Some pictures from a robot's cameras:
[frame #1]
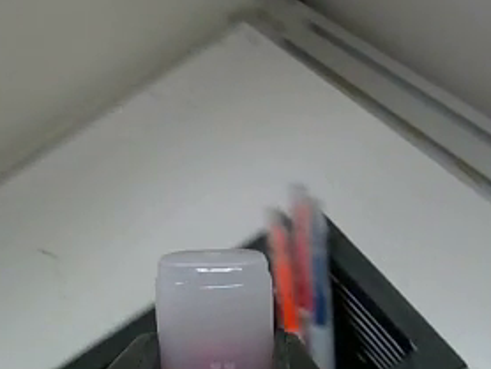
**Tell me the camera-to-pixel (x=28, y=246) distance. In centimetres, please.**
55.6

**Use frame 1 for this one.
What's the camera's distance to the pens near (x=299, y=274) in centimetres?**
29.0

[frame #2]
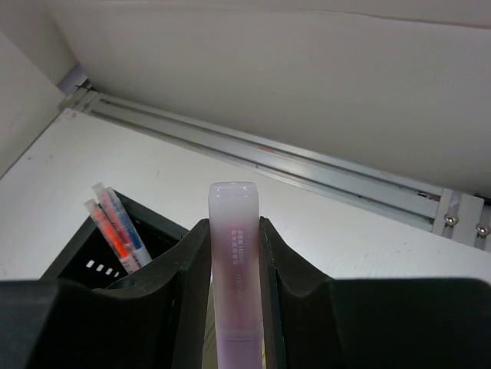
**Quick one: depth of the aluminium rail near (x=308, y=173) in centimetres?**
39.6

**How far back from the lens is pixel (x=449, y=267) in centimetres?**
28.7

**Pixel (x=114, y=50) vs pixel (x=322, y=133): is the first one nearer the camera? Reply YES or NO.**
NO

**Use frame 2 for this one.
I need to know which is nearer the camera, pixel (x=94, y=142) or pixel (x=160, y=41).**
pixel (x=160, y=41)

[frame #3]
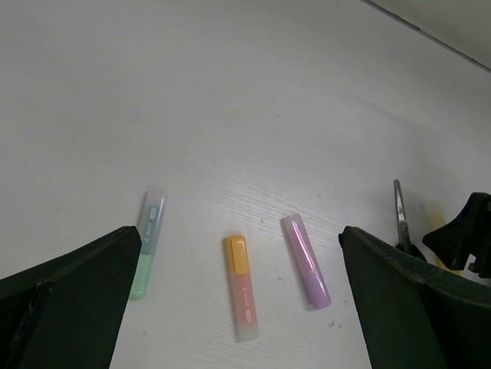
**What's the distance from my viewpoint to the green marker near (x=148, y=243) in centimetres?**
36.5

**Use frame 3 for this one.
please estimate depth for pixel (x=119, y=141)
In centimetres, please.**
39.8

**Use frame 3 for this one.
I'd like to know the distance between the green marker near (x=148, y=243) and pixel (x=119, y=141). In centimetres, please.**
12.5

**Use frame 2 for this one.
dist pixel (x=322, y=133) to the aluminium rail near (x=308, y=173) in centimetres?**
5.4

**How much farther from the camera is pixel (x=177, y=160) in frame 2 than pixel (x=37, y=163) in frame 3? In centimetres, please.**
6.2

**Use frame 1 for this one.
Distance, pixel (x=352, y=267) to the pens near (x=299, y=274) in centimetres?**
2.3

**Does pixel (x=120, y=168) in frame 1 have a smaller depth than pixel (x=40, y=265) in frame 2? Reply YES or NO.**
NO

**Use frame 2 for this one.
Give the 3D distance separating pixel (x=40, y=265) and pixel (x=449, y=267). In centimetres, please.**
47.8

